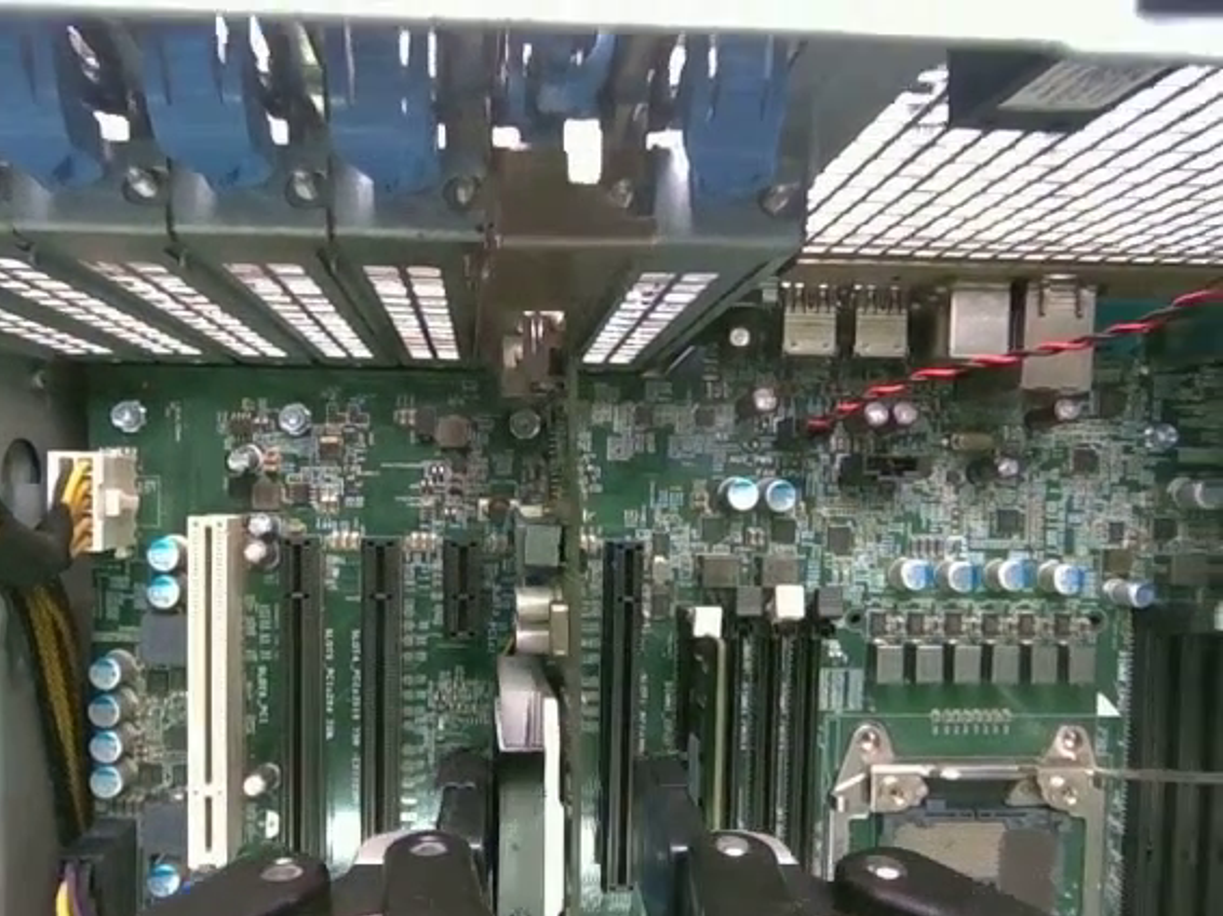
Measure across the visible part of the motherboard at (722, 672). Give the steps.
Physical size: about 27.1 cm
Edge pixels: (91, 672), (1131, 672)
Size in pixels = 1131 - 91 = 1040 px
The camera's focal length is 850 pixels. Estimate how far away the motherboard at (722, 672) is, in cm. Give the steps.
Distance = focal length * physical size / size in pixels = 850 * 27.1 / 1040 = 22.1 cm
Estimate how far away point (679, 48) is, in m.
0.096
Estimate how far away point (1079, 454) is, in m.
0.225
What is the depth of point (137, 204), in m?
0.107
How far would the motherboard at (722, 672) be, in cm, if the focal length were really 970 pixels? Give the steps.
Distance = focal length * physical size / size in pixels = 970 * 27.1 / 1040 = 25.3 cm
